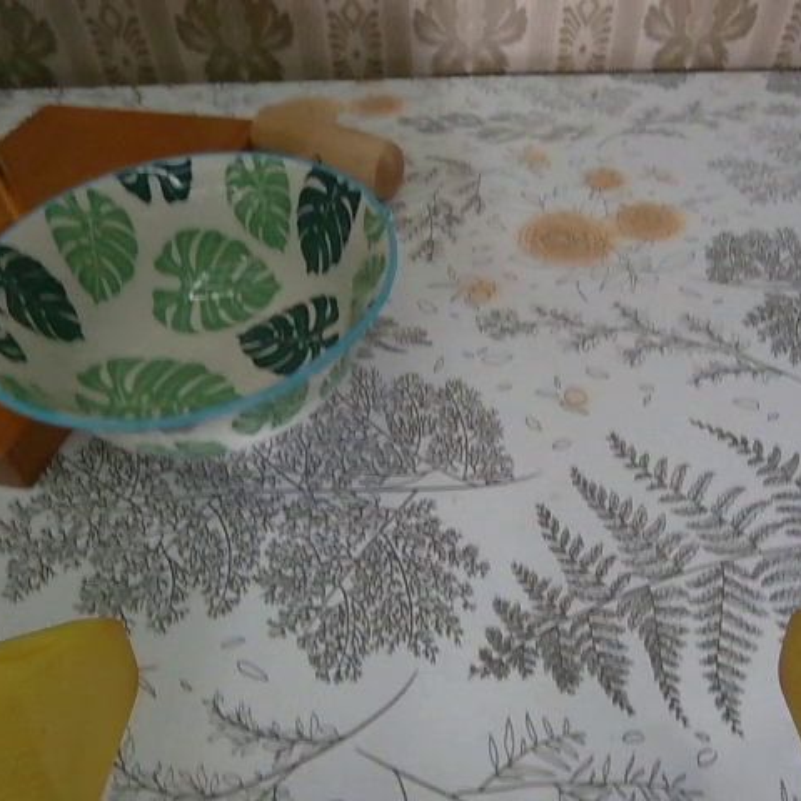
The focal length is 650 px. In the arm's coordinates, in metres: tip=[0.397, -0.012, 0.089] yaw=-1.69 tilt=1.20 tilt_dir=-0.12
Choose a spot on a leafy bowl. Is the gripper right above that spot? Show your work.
Leafy bowl: pixel (169, 292)
Going straight down, the gripper lands at: (459, 782)
Error right in the picture ≈ -0.102 m
Error up in the picture ≈ 0.152 m
Picture right, in the arm's axes = (cos(yaw), sin(yaw)) = (cos(-1.69), sin(-1.69)) = (-0.119, -0.993)
Picture up, in the arm's axes = (-sin(yaw), cos(yaw)) = (0.993, -0.119)
Move = error right * picture right + error up * picture up = -0.102 * (-0.119, -0.993) + 0.152 * (0.993, -0.119) = (0.163, 0.083) m
Target = tip + move = (0.397, -0.012) + (0.163, 0.083) = (0.560, 0.071) m
Distance to move = sqrt(0.163^2 + 0.083^2) = 0.183 m
Lined up (within 0.02 m)? 0.183 >= 0.02, so no
